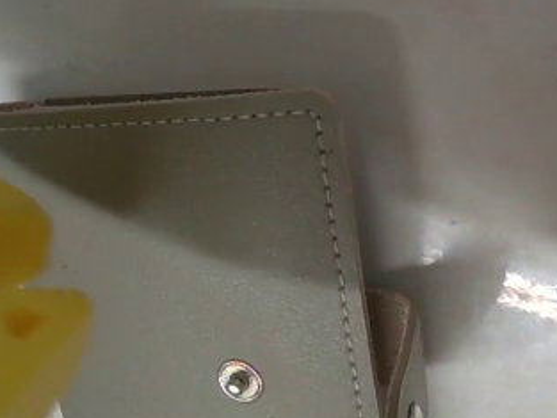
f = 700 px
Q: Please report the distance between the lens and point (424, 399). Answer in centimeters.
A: It's roughly 13.6 cm from the lens.
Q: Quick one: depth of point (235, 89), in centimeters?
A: 13.1 cm.
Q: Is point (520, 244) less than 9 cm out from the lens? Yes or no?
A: No.
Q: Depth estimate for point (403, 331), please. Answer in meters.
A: I'd estimate 0.125 m.
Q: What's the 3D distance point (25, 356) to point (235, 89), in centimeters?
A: Best guess: 6.1 cm.
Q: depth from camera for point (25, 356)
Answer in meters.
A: Approximately 0.091 m.
